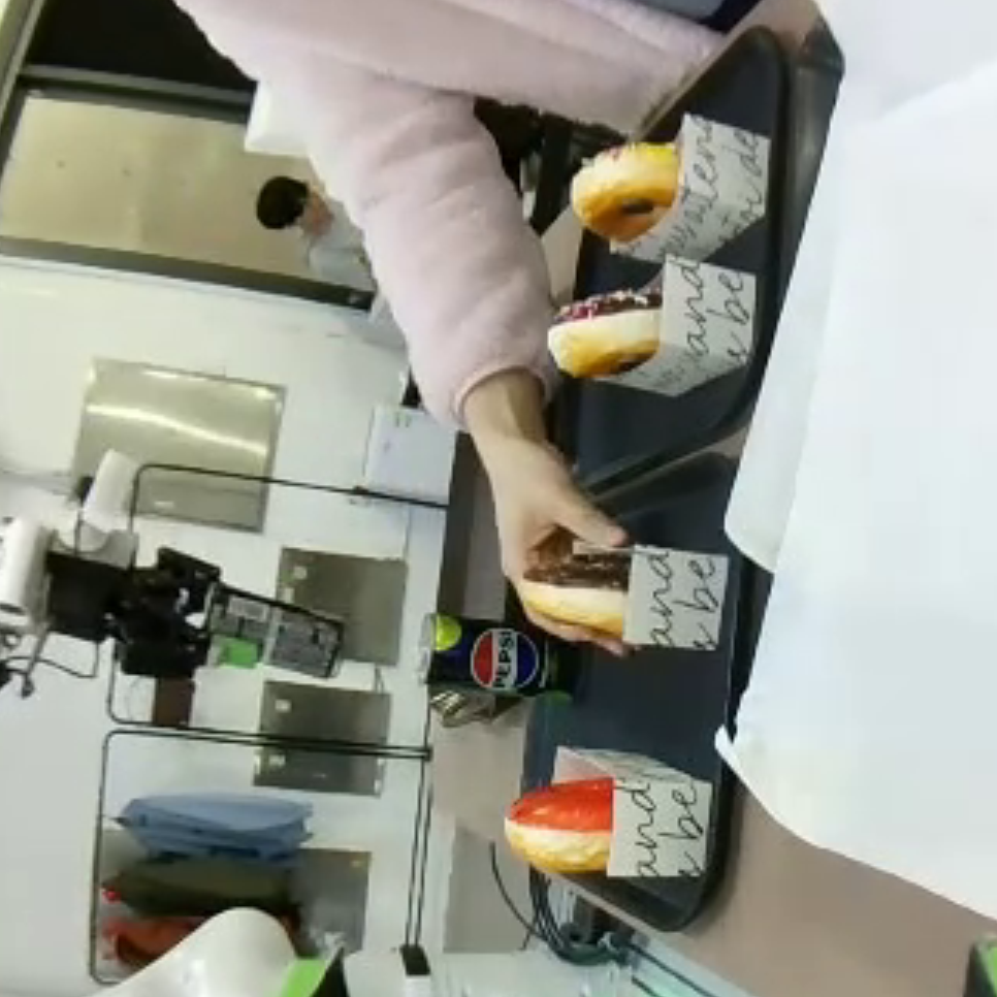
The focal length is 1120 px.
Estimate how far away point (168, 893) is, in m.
2.916
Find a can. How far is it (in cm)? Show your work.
Pixel: (493, 657)
Endpoints: (425, 650), (561, 664)
Size in the image = √((561 - 425)² + (664 - 650)²) = 137 px
Actual size ≈ 10.1 cm
Distance from the camera = focal length · actual size / size in the image = 1120 · 10.1 / 137 = 82.6 cm
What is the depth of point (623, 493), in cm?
75.4
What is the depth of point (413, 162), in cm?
74.8
